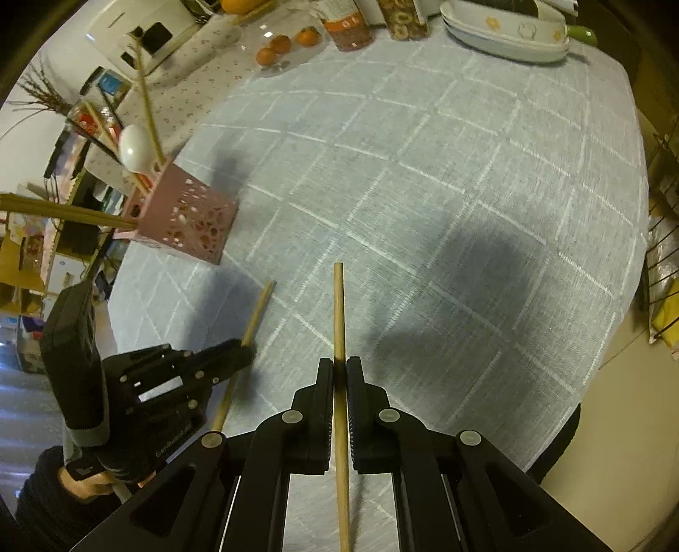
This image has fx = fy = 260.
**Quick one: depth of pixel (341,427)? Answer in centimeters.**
about 12 cm

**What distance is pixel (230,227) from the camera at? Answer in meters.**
about 0.25 m

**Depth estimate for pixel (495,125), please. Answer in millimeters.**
about 158 mm

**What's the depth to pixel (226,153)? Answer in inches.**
about 11 in

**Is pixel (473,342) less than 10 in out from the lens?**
yes

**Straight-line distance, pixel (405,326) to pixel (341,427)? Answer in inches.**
about 3 in

